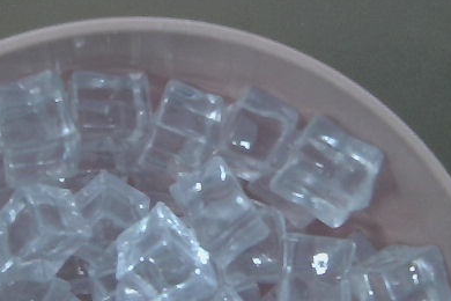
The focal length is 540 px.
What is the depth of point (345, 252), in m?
0.169
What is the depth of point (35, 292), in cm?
17.0
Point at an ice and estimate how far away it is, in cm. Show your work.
Pixel: (327, 175)
Edges: (292, 149), (370, 197)
Size in the image = √((370 - 292)² + (197 - 149)²) = 92 px
Real size ≈ 2.7 cm
Distance = focal length × real size / size in the image = 540 × 2.7 / 92 = 15.8 cm
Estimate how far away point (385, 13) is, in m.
0.250
